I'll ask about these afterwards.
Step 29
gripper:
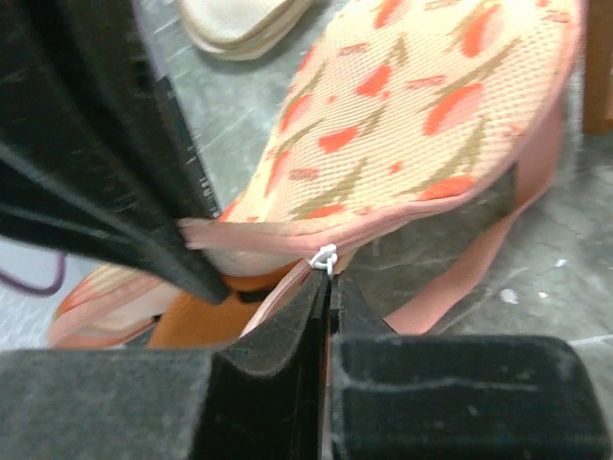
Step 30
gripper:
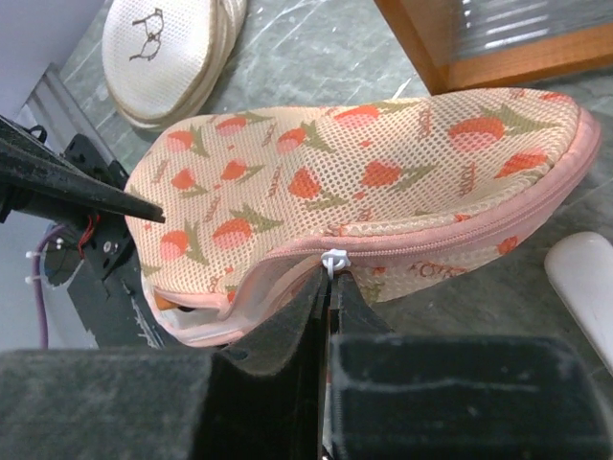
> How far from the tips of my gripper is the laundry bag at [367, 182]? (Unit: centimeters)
7.3 centimetres
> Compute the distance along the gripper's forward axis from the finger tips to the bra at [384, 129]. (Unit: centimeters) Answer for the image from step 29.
7.6 centimetres
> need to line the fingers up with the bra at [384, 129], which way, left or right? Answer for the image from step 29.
right
